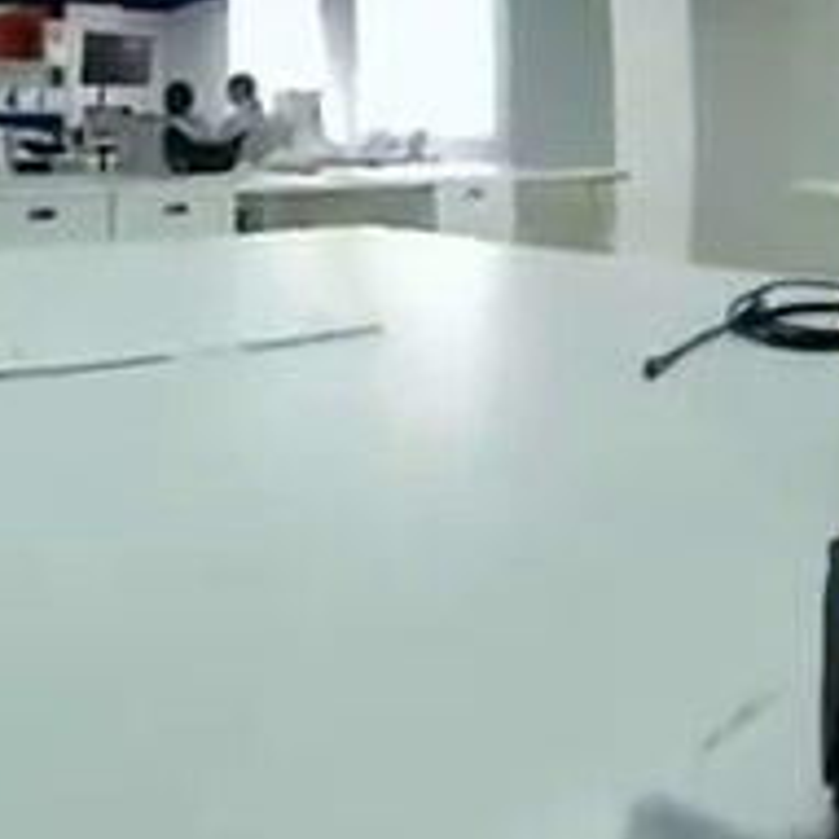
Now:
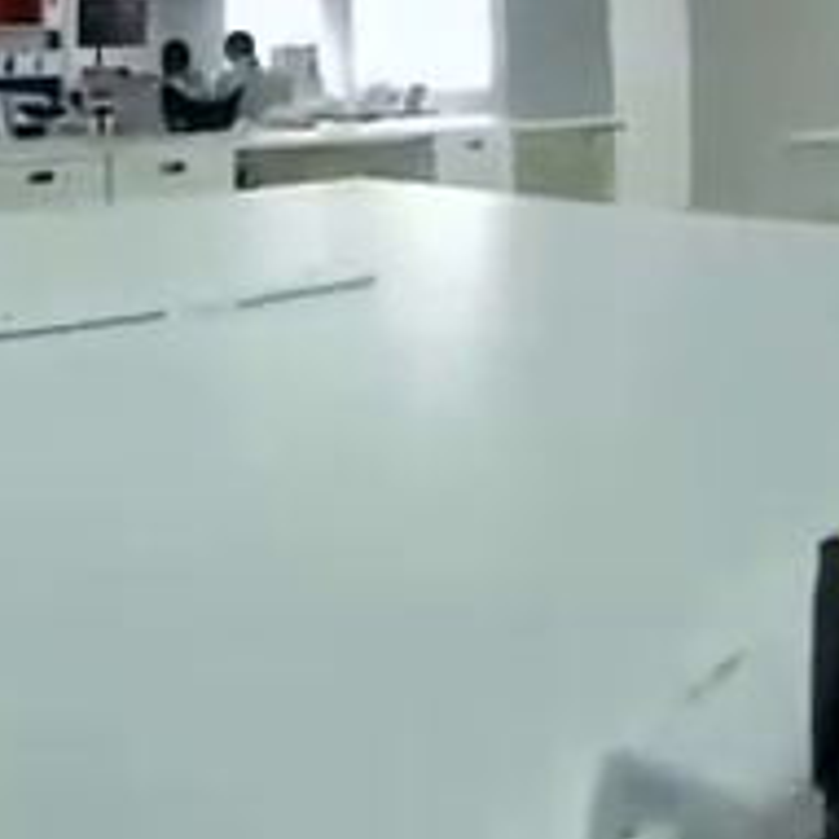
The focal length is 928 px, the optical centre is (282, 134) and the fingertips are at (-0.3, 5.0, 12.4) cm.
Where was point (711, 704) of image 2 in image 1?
[731, 749]
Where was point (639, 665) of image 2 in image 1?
[652, 714]
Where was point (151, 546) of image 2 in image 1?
[163, 589]
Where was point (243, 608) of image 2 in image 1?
[258, 652]
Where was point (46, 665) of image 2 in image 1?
[56, 703]
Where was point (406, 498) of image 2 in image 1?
[419, 546]
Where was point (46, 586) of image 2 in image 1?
[55, 625]
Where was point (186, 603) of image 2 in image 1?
[200, 647]
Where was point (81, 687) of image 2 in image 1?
[93, 727]
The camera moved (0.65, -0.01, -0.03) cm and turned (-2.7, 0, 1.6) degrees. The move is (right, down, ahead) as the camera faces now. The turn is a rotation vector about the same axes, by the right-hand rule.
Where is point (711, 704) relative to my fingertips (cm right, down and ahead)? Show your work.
Match in image 1: (731, 749)
Lens distortion: too large to triangulate
Estimated depth ≈ 12.3 cm
Right of the camera ≈ 7.3 cm
Down from the camera ≈ 9.7 cm
From the fingertips = (right, down, depth) − fingertips = (7.3, 9.7, 12.3) − (-0.3, 5.0, 12.4) = (7.6, 4.7, -0.1) cm
Between the fingers? no
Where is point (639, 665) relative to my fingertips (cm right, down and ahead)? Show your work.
Match in image 1: (652, 714)
Lens distortion: too large to triangulate
Estimated depth ≈ 18.8 cm
Right of the camera ≈ 8.7 cm
Down from the camera ≈ 13.0 cm
From the fingertips = (right, down, depth) − fingertips = (8.7, 13.0, 18.8) − (-0.3, 5.0, 12.4) = (9.0, 8.0, 6.4) cm
Between the fingers? no
